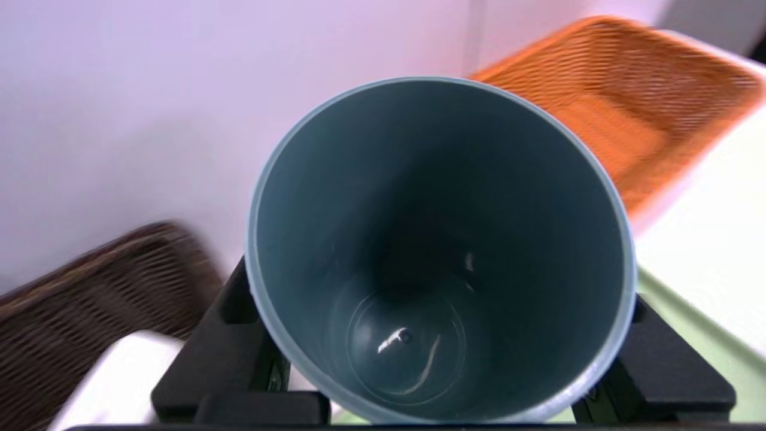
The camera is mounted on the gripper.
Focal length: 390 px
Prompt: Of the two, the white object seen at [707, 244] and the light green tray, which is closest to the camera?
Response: The light green tray

